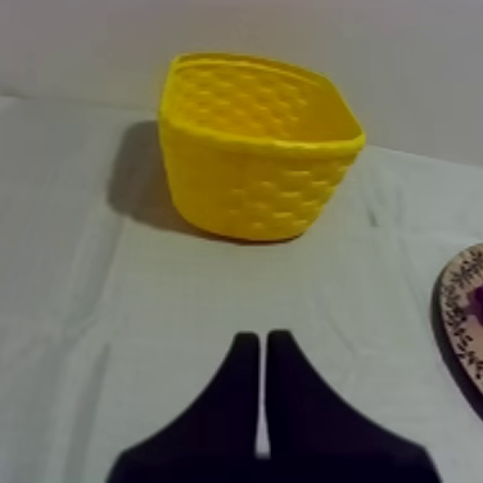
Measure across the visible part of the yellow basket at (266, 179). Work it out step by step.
Actual size ~ 16.9 cm
Opposite edges: (159, 130), (347, 168)
Apparent size = sqrt((347 - 159)**2 + (168 - 130)**2) = 192 px
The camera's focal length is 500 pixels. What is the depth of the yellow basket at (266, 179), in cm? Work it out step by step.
Distance from the camera = focal length * actual size / apparent size = 500 * 16.9 / 192 = 44.0 cm
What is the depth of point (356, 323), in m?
0.416
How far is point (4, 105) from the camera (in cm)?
62.5
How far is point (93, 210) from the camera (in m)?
0.476
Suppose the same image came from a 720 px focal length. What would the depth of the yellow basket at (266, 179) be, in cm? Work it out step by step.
Distance from the camera = focal length * actual size / apparent size = 720 * 16.9 / 192 = 63.4 cm
